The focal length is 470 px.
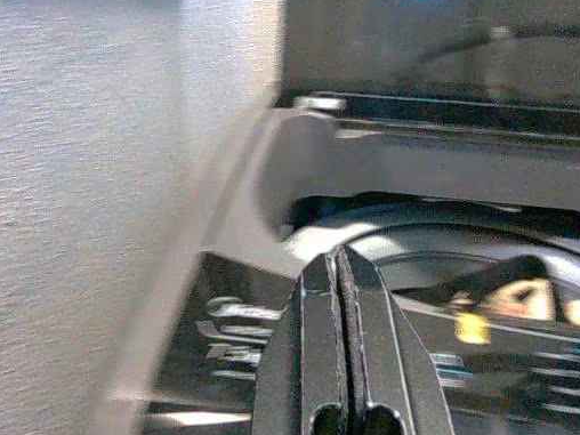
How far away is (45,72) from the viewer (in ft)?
1.057

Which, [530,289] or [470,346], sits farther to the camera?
[530,289]

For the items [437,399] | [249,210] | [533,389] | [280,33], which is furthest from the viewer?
[280,33]

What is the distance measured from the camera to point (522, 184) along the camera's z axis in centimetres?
47.6

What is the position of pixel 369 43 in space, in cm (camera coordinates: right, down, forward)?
(7.9, -17.4, 46.3)

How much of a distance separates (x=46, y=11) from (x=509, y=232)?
494mm

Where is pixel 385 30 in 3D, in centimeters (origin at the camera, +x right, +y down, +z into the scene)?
(9.4, -18.5, 45.6)

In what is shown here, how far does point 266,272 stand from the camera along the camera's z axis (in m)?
0.238

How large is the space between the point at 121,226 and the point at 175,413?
353mm

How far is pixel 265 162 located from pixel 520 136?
26.7 centimetres

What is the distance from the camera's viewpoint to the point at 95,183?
1.367 ft

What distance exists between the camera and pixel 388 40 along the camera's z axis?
18.16 inches

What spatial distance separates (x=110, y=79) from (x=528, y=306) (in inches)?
15.96

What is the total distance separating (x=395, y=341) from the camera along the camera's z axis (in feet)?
0.260

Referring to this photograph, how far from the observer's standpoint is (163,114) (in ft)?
1.850

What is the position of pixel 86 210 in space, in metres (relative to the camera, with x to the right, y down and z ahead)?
(-0.182, -0.006, 0.408)

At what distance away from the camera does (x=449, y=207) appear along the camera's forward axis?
1.695 ft

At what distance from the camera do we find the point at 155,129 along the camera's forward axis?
0.545 m

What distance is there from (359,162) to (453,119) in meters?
0.102

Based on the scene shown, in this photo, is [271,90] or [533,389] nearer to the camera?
[533,389]

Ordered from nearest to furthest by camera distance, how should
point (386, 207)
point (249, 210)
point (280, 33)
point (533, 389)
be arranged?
1. point (533, 389)
2. point (249, 210)
3. point (280, 33)
4. point (386, 207)

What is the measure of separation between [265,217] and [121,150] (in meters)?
0.213

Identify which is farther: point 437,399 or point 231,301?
point 231,301
